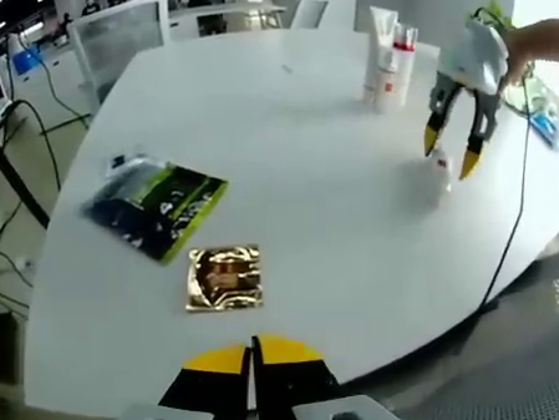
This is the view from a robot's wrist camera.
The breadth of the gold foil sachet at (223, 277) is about 6.4 cm.
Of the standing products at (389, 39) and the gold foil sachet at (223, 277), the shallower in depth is the gold foil sachet.
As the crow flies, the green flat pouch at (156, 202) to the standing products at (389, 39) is 43.5 cm.
